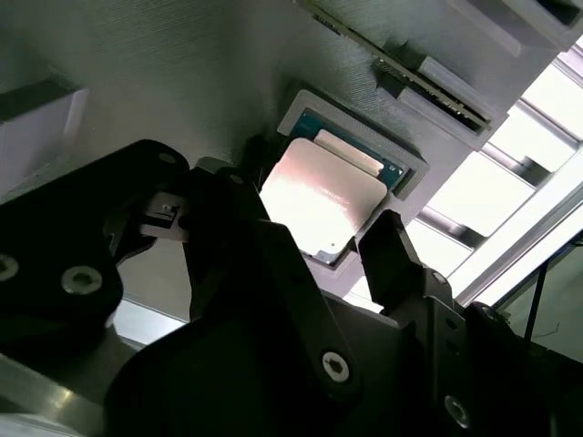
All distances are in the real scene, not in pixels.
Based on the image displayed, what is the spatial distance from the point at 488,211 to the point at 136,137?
0.159 m

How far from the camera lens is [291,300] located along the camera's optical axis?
2.93 inches

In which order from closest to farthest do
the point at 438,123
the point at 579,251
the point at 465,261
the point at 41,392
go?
the point at 41,392, the point at 438,123, the point at 465,261, the point at 579,251

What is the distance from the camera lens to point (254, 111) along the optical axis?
0.449 feet

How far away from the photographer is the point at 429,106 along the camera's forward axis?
0.111m

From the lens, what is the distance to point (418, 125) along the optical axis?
138 mm

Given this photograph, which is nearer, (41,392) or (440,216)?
(41,392)

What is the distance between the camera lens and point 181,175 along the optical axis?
0.106 m

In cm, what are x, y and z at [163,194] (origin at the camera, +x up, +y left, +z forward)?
(0.6, 3.5, 9.9)

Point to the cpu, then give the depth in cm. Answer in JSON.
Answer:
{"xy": [315, 195], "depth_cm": 13.9}

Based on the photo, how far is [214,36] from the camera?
0.123 metres

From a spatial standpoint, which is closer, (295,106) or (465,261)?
(295,106)

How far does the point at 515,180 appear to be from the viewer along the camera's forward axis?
159 millimetres

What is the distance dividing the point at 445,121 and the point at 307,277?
0.220 ft

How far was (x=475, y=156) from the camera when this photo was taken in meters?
0.152

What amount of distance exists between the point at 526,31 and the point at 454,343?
3.76 inches

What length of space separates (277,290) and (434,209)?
0.116 meters

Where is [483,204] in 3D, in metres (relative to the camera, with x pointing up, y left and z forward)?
(0.005, -0.089, 0.165)
